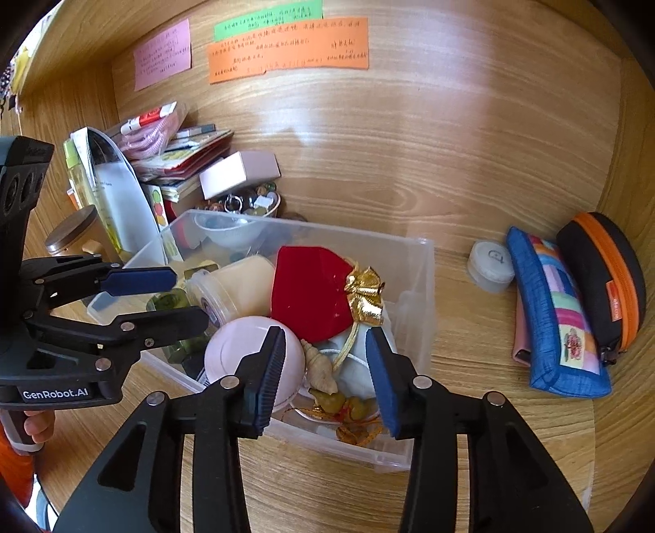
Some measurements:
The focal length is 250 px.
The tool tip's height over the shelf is eight centimetres.
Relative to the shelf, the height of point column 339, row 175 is eight centimetres.
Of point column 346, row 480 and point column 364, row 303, point column 364, row 303 is higher.
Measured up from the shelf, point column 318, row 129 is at fourteen centimetres.
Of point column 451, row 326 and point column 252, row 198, point column 252, row 198 is higher.
